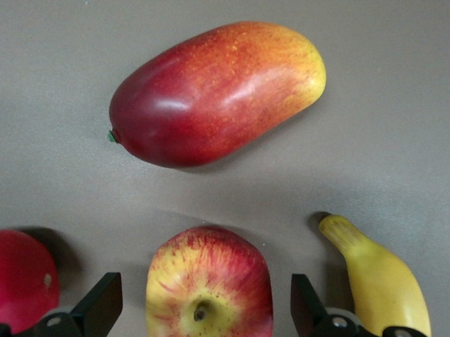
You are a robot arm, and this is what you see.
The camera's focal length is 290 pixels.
From the camera's view, which side of the banana should you push, left or right, to slide it toward the apple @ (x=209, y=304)?
[A] right [B] left
Answer: A
In image terms, which way, left or right, should the gripper shift to go from the banana over to the apple?
[A] right [B] left
Answer: B
